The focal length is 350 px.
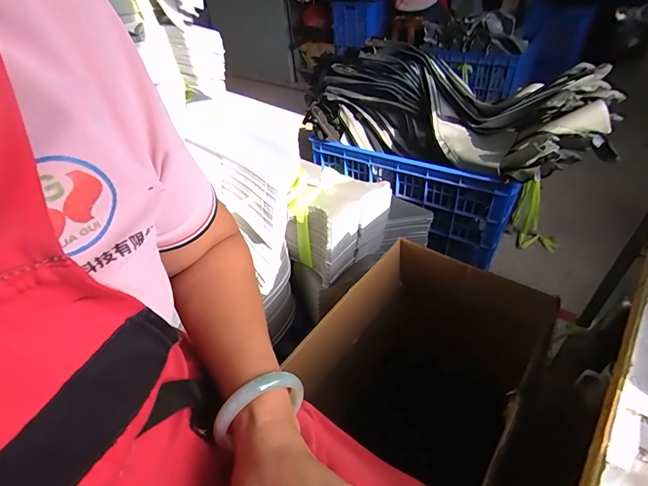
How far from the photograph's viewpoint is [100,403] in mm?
163

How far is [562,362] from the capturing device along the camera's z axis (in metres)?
1.036

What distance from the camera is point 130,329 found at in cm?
17.5

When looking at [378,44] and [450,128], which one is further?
[378,44]

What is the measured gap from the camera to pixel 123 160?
171mm

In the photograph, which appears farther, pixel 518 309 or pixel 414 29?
pixel 414 29

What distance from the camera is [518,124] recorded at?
121.2cm

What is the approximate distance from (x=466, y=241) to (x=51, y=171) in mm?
1379

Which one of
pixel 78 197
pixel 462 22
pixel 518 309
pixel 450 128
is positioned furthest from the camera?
pixel 462 22

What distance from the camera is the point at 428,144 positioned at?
1.378 metres

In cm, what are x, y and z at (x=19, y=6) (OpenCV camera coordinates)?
(-12.8, -9.9, 14.8)

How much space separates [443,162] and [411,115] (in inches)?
11.06

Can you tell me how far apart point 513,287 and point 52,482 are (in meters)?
0.750

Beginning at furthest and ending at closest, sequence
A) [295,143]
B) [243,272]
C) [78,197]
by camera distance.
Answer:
[295,143]
[243,272]
[78,197]

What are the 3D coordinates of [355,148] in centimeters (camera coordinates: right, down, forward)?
(12.6, -37.5, 140.4)

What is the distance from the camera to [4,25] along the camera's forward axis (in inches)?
5.57

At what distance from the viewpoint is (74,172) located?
15.1 centimetres

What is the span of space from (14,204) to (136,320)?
7.4 centimetres

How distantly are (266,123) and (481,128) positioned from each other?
842mm

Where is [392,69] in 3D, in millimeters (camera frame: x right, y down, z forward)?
(272, -684, 1391)

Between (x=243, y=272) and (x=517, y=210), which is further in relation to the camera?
(x=517, y=210)

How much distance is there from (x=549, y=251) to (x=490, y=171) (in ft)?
2.038

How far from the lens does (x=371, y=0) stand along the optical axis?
239.2cm
